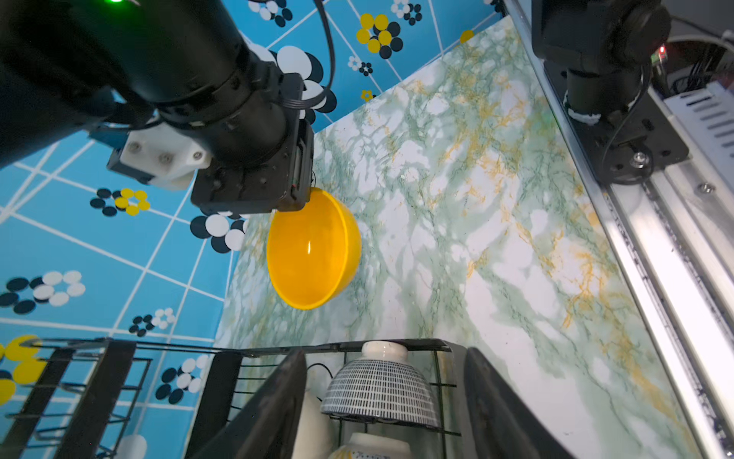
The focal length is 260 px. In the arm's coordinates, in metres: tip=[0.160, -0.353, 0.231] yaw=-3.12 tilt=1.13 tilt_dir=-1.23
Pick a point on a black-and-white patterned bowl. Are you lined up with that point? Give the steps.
Black-and-white patterned bowl: pixel (379, 391)
Where the gripper would land if it went straight down: (506, 379)
Error right in the picture: about -0.078 m
Error up in the picture: about -0.009 m
Picture right, in the arm's axes = (cos(yaw), sin(yaw)) = (cos(-3.12), sin(-3.12)) = (-1.000, -0.022)
Picture up, in the arm's axes = (-sin(yaw), cos(yaw)) = (0.022, -1.000)
Move = error right * picture right + error up * picture up = -0.078 * (-1.000, -0.022) + (-0.009) * (0.022, -1.000) = (0.078, 0.011) m
Target = tip + move = (0.160, -0.353) + (0.078, 0.011) = (0.238, -0.342) m
Distance to move = sqrt(0.078^2 + 0.011^2) = 0.079 m
Lined up (within 0.02 m)? 0.079 >= 0.02, so no
